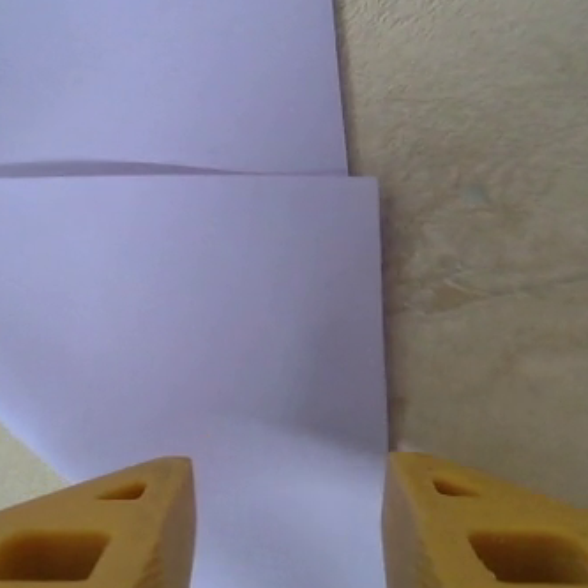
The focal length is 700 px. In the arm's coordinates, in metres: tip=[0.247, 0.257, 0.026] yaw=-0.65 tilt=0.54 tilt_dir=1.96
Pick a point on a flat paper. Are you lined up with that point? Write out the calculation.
Flat paper: at (133, 329)
Where the gripper would land: (340, 436)
Offset right in the image ~ -0.040 m
Offset up in the image ~ 0.011 m
Image right, in the arm's axes = (cos(yaw), sin(yaw)) = (cos(-0.65), sin(-0.65)) = (0.796, -0.605)
Image up, in the arm's axes = (-sin(yaw), cos(yaw)) = (0.605, 0.796)
Move = offset right * image right + offset up * image up = -0.040 * (0.796, -0.605) + 0.011 * (0.605, 0.796) = (-0.025, 0.033) m
Goal = tip + move = (0.247, 0.257) + (-0.025, 0.033) = (0.222, 0.290) m
Length of the move = sqrt((-0.025)**2 + 0.033**2) = 0.041 m
Lined up (within 0.02 m)? 0.041 >= 0.02, so no
